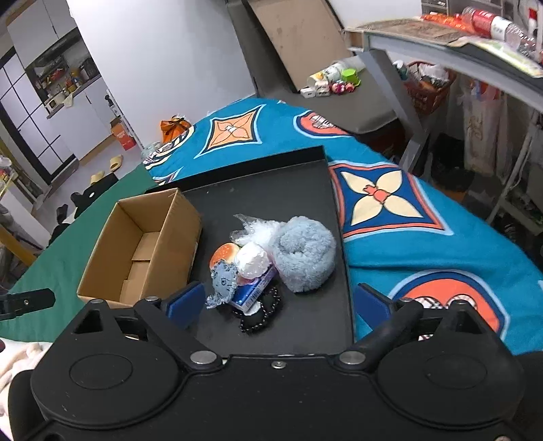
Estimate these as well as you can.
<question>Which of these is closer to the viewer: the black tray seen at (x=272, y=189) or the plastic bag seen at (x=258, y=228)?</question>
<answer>Pretty sure it's the plastic bag.</answer>
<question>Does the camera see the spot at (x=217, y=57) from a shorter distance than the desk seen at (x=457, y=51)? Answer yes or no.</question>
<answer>no</answer>
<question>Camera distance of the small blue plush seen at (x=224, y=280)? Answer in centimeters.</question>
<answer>About 28.5 centimeters.</answer>
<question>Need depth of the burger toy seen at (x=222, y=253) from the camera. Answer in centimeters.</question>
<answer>Depth: 33.2 centimeters.</answer>
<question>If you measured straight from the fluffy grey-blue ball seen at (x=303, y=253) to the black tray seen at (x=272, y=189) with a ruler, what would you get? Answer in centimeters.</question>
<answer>It comes to 17.7 centimeters.</answer>
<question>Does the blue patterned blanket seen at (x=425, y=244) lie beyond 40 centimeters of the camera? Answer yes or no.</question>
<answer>no</answer>
